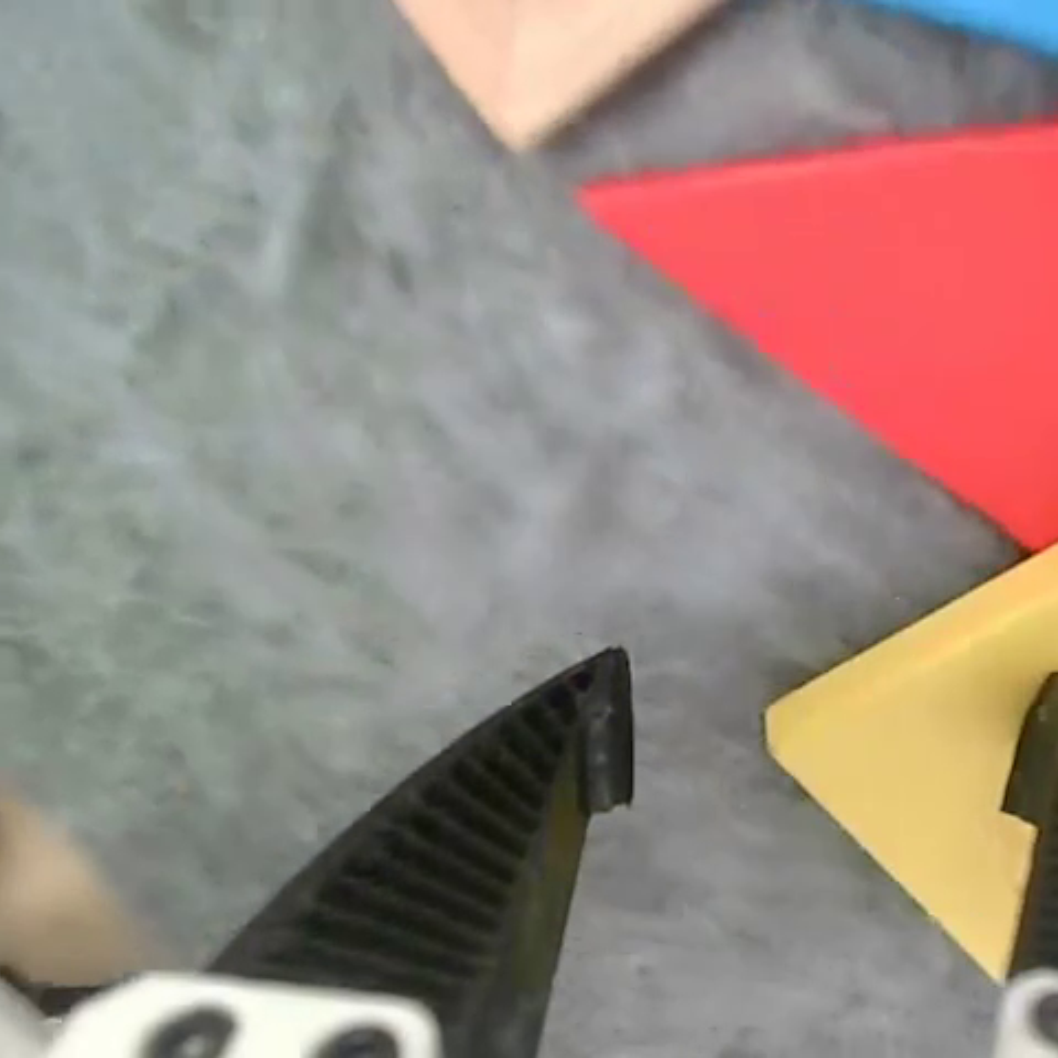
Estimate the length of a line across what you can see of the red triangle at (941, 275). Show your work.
True size ≈ 4.4 cm
Edge pixels: (924, 138), (970, 501)
Size in the image = √((970 - 924)² + (501 - 138)²) = 366 px
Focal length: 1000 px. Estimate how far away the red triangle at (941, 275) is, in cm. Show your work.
Distance = focal length × true size / size in the image = 1000 × 4.4 / 366 = 12.0 cm
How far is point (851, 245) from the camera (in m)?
0.113
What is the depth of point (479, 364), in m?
0.120
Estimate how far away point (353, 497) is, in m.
0.126
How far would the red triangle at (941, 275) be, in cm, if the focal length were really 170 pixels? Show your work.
Distance = focal length × true size / size in the image = 170 × 4.4 / 366 = 2.0 cm
